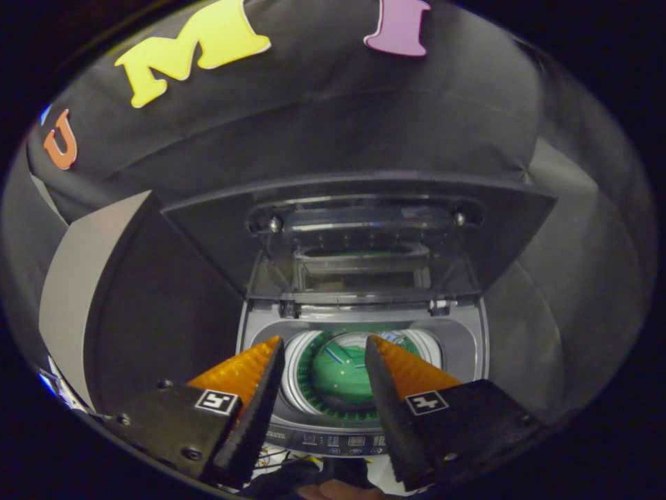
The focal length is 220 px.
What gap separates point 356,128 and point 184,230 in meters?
0.475

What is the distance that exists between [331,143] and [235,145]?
24.3 cm

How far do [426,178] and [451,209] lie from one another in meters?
0.038

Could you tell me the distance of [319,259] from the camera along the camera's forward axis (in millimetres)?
206

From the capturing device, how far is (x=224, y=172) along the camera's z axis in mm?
538

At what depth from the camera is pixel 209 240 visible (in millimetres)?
199

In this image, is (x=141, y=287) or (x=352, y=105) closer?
(x=141, y=287)

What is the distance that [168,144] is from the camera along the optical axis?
39.2 centimetres

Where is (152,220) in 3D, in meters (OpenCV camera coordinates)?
(-0.204, -0.039, 0.189)

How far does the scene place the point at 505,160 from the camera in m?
0.396

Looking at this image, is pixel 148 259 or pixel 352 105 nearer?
pixel 148 259

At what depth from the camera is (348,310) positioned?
0.292 m

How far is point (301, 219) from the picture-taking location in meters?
0.166

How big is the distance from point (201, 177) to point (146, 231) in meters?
0.448

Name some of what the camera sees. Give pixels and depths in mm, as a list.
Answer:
- lid (359, 214): 158 mm

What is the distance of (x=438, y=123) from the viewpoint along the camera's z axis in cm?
43.1

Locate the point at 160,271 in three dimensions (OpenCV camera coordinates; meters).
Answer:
(-0.201, 0.028, 0.202)

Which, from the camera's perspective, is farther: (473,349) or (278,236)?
(473,349)
